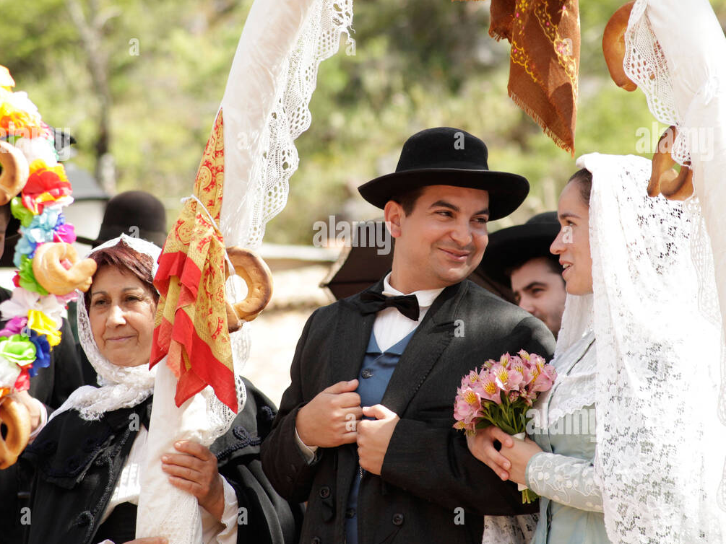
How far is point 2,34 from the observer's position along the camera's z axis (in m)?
19.2

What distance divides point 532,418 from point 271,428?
3.33ft

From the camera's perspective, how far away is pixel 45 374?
3.99 meters

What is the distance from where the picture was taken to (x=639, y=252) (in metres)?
2.69

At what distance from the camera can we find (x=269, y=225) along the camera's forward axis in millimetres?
17839

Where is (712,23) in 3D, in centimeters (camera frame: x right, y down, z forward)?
(85, -60, 239)

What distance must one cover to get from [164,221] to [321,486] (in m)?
2.42

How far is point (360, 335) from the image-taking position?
123 inches

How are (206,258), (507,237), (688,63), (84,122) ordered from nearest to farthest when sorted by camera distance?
(688,63)
(206,258)
(507,237)
(84,122)

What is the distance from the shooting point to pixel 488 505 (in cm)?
277

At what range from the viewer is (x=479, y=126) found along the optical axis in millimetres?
18690

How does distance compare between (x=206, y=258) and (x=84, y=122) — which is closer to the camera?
(x=206, y=258)

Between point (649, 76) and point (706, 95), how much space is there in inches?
7.0

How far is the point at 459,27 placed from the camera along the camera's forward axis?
20.1m

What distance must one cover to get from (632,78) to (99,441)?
6.69 ft

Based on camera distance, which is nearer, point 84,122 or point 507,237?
point 507,237

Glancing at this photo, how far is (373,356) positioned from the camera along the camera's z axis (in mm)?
3124

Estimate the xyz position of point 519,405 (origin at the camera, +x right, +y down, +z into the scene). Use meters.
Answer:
(0.43, 0.37, 2.73)

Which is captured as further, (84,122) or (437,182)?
(84,122)

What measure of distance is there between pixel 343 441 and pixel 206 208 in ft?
2.64

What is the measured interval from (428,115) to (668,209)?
16266 mm

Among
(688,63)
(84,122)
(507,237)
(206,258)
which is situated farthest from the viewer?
(84,122)

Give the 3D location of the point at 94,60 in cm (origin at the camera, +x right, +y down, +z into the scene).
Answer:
(-510, -402, 1868)
